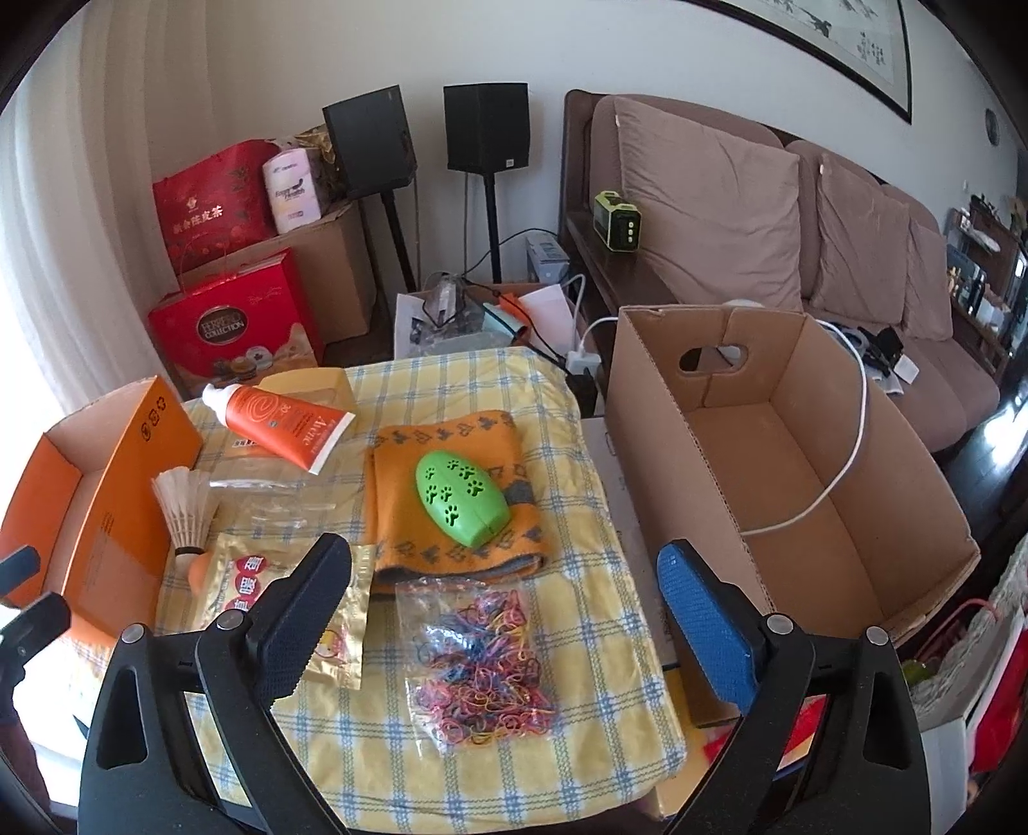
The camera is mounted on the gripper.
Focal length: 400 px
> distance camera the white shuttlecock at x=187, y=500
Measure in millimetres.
230 millimetres
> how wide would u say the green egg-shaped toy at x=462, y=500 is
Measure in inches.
1.7 inches
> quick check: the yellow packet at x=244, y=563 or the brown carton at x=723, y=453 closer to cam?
The yellow packet
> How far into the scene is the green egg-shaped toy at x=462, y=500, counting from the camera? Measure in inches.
9.0 inches
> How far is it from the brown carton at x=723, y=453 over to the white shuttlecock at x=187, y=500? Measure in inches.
20.3 inches
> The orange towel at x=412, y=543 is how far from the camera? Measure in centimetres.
22.6 centimetres
